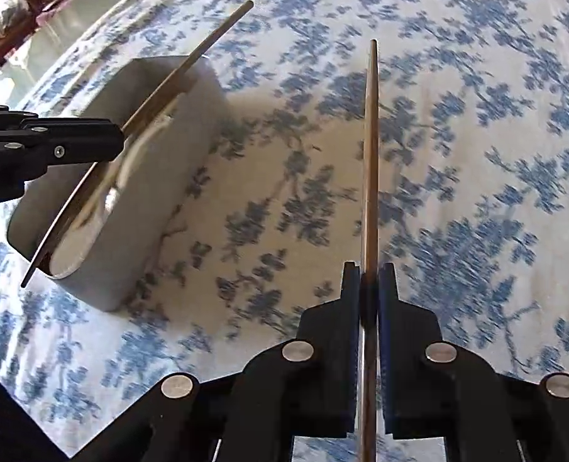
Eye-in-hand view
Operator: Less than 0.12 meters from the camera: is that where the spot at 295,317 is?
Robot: no
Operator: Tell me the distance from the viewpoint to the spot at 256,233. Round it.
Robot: Roughly 0.25 meters.
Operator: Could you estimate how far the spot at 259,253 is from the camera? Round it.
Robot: I'd say 0.25 meters.
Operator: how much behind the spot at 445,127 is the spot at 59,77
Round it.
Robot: I'd say 0.25 meters.
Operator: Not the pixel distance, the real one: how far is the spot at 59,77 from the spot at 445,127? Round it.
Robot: It comes to 0.57 meters.
